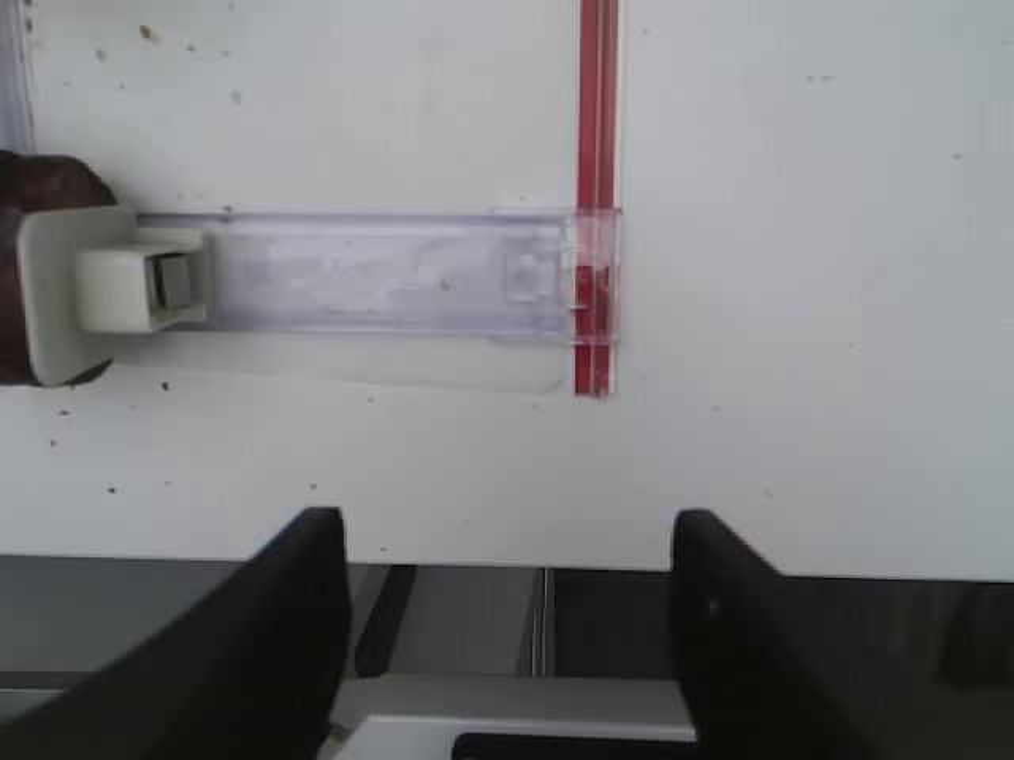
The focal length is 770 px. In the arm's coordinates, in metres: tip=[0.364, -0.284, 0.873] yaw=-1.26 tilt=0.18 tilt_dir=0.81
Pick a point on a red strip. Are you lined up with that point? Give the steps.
Red strip: at (593, 317)
Where the gripper would land: (540, 383)
Offset right in the image: about 0.015 m
Offset up in the image: about 0.021 m
Image right, in the arm's axes = (cos(yaw), sin(yaw)) = (cos(-1.26), sin(-1.26)) = (0.306, -0.952)
Image up, in the arm's axes = (-sin(yaw), cos(yaw)) = (0.952, 0.306)
Move = offset right * image right + offset up * image up = 0.015 * (0.306, -0.952) + 0.021 * (0.952, 0.306) = (0.025, -0.008) m
New position = tip + move = (0.364, -0.284) + (0.025, -0.008) = (0.389, -0.292) m
Length of the move = sqrt(0.025^2 + (-0.008)^2) = 0.026 m
Lined up (within 0.02 m)? 0.026 >= 0.02, so no
